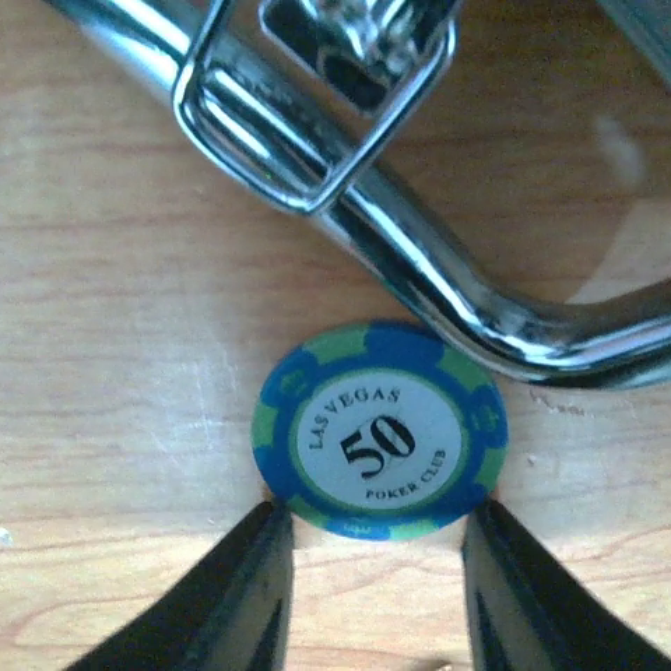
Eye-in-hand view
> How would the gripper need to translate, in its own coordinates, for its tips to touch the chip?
0.0 cm to the right / 2.4 cm up / 0.4 cm back.
